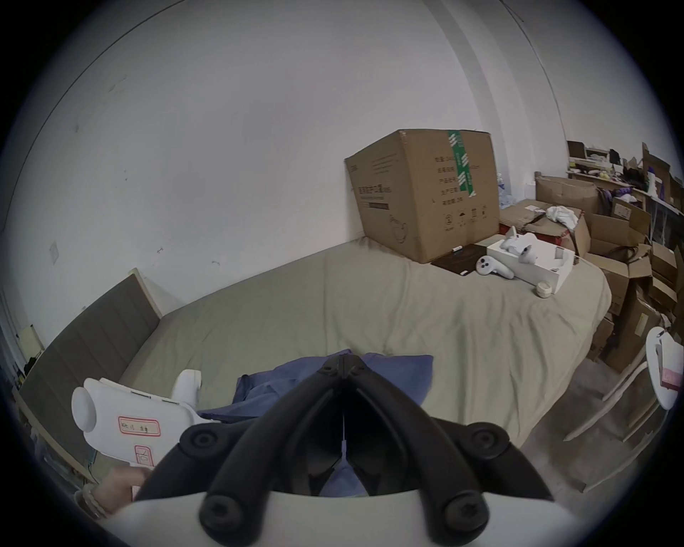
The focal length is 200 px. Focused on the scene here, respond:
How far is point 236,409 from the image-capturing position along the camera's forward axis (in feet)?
0.918

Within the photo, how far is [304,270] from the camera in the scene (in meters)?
0.982

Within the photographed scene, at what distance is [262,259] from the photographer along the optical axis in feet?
3.702

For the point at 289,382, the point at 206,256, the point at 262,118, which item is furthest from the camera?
the point at 206,256

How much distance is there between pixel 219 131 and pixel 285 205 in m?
0.604

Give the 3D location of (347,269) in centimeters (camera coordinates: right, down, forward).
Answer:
(2.4, -1.7, 84.8)

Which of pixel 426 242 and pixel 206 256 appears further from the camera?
pixel 206 256

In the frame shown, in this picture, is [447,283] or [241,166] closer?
[447,283]

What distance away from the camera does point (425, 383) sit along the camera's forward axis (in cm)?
29.6

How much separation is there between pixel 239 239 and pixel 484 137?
53.35 inches

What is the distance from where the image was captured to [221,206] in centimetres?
95.6

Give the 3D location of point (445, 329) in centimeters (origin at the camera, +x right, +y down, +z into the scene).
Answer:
(23.5, 12.7, 41.0)

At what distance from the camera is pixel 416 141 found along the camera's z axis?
559 millimetres

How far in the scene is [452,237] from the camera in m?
0.726

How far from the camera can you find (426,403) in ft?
0.901

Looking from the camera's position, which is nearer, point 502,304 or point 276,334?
point 502,304

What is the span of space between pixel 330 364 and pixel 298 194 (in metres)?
1.119

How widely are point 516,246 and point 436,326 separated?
396 millimetres

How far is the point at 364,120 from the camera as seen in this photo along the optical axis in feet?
3.301

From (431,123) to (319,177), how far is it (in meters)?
0.959

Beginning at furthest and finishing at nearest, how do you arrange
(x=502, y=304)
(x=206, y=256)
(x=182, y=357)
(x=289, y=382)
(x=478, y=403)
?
(x=206, y=256) → (x=182, y=357) → (x=502, y=304) → (x=289, y=382) → (x=478, y=403)

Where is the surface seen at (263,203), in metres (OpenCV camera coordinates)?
(-0.438, -0.391, 1.028)

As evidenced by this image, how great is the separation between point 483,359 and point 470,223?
2.061 feet
